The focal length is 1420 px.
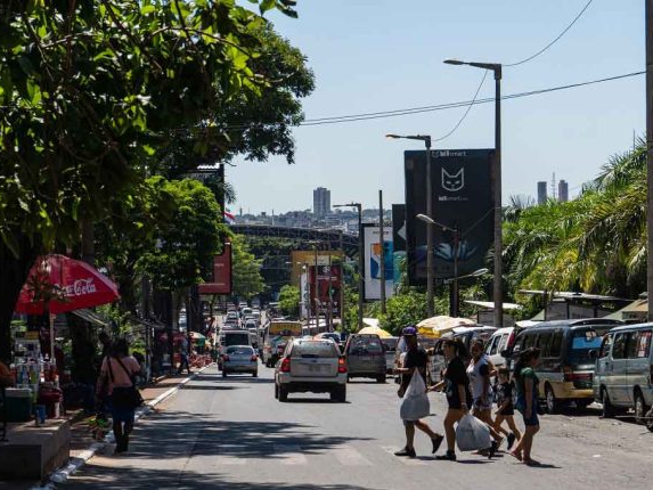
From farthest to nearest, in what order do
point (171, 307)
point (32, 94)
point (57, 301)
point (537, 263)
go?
point (171, 307)
point (537, 263)
point (57, 301)
point (32, 94)

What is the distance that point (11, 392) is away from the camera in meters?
20.3

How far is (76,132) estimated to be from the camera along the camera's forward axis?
13.0m

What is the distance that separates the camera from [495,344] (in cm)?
3967

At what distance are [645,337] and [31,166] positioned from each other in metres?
18.0

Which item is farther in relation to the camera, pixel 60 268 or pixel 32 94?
pixel 60 268

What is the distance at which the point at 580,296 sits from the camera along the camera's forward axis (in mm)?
43747

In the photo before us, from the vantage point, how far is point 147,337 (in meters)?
51.7

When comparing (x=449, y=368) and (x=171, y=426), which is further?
(x=171, y=426)

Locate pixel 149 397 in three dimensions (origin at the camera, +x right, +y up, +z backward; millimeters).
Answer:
(-5127, -4416, -41169)

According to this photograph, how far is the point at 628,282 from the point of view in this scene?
149ft

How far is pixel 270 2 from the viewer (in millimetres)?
11795

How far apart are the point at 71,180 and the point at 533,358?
8.18 m

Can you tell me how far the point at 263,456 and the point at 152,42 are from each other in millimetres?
9145

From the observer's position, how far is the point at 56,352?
33.2 metres

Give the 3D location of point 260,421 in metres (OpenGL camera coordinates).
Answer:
(-1.40, -3.74, -30.10)

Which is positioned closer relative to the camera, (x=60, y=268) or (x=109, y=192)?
(x=109, y=192)

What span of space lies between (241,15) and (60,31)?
2161 millimetres

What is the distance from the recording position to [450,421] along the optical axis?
19944mm

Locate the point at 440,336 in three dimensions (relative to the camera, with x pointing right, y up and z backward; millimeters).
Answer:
(4344, -3497, -54110)

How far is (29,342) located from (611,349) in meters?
12.0

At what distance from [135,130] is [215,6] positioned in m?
1.52

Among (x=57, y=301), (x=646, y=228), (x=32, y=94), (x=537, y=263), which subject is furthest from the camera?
(x=537, y=263)
